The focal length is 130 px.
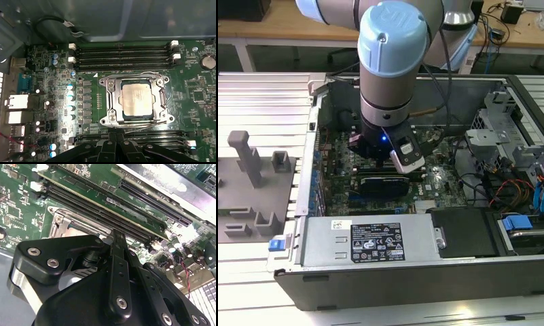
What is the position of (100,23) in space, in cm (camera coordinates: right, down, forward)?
(-0.9, -7.7, 17.2)

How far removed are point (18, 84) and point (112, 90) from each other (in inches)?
5.14

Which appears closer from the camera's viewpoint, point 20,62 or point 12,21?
point 12,21

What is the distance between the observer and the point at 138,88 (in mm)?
188

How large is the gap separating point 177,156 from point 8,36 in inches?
7.40

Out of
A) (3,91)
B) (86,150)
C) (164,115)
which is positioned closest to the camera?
(86,150)

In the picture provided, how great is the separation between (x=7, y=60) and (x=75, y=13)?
10.4 centimetres

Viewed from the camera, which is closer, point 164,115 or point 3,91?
point 3,91

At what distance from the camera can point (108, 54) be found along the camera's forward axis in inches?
8.00

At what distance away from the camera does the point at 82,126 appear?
0.605ft

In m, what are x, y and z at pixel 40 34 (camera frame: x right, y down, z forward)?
(-0.089, -0.064, 0.175)

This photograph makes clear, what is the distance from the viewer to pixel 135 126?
18.3 cm

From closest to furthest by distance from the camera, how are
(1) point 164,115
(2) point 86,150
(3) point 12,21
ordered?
(2) point 86,150 → (3) point 12,21 → (1) point 164,115

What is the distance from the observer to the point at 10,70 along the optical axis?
0.170 metres

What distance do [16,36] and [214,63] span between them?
267 mm

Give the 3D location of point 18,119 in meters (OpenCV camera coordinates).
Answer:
(-0.107, 0.045, 0.158)

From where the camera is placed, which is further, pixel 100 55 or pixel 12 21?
pixel 100 55

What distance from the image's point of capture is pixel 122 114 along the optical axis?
0.601 feet

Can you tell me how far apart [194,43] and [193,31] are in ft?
0.087

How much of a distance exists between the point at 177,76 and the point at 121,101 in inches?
3.72

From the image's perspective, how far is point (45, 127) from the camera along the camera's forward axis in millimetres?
173

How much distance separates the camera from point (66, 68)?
0.661ft

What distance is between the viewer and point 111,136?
135 mm
